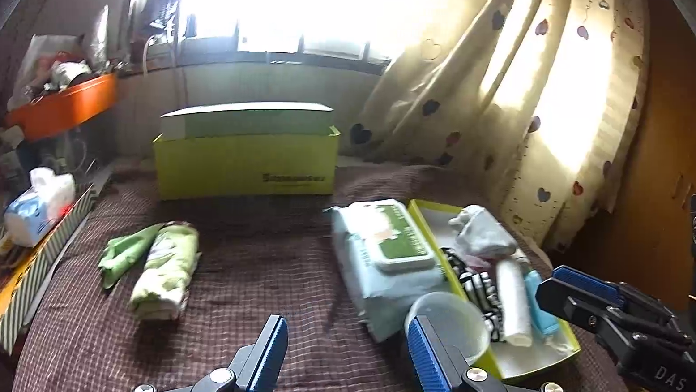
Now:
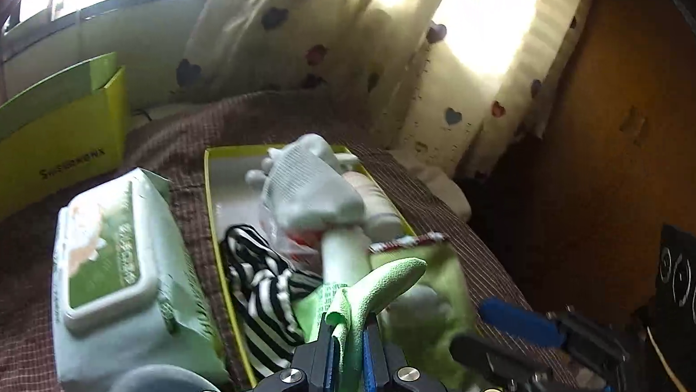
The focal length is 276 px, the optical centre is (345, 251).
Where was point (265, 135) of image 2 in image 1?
[434, 197]
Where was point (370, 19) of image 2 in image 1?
[489, 113]
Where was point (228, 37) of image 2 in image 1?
[395, 115]
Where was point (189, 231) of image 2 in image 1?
hidden
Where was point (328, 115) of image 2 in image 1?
[465, 189]
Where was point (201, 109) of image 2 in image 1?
[388, 168]
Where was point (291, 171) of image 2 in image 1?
[478, 221]
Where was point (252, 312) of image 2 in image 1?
[466, 286]
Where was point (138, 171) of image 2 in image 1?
[394, 201]
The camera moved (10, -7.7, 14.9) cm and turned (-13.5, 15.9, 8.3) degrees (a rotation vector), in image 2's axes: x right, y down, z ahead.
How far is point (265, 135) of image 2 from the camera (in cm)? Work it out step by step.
Same point in image 1: (434, 197)
Lens distortion: too large to triangulate
Estimated depth ≈ 29.2 cm
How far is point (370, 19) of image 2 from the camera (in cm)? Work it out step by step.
Same point in image 1: (489, 113)
Lens distortion: too large to triangulate
Estimated depth ≈ 39.1 cm
